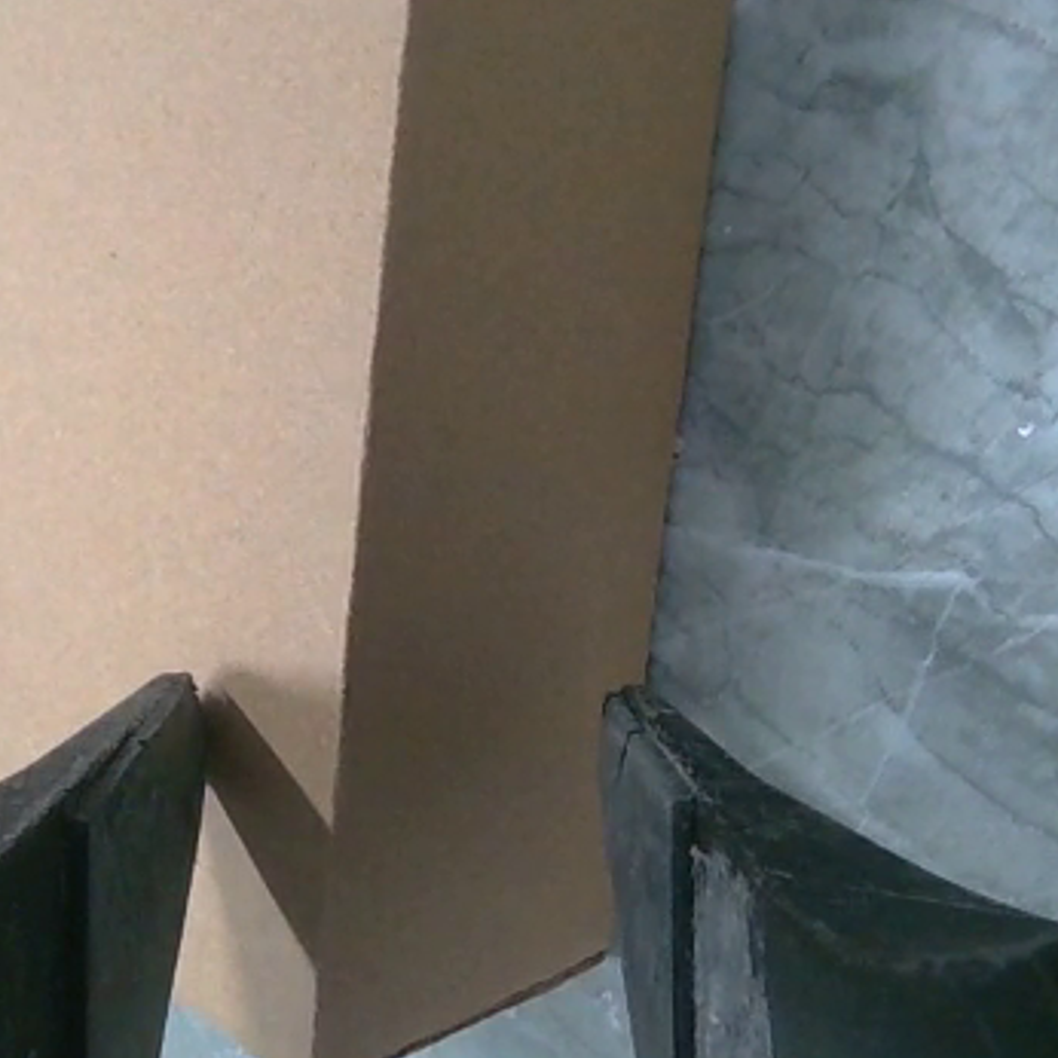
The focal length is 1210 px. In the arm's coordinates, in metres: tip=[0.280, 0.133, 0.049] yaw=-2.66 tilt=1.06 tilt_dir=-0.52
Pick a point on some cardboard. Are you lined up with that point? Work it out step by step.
Cardboard: at (243, 184)
Where the gripper would land if lowered straight down: (429, 692)
Error right in the image: about -0.009 m
Error up in the image: about 0.060 m
Image right, in the arm's axes = (cos(yaw), sin(yaw)) = (cos(-2.66), sin(-2.66)) = (-0.886, -0.463)
Image up, in the arm's axes = (-sin(yaw), cos(yaw)) = (0.463, -0.886)
Move = error right * image right + error up * image up = -0.009 * (-0.886, -0.463) + 0.060 * (0.463, -0.886) = (0.036, -0.049) m
New position = tip + move = (0.280, 0.133) + (0.036, -0.049) = (0.316, 0.084) m
Distance to move = sqrt(0.036^2 + (-0.049)^2) = 0.061 m
Lined up (within 0.02 m)? 0.061 >= 0.02, so no
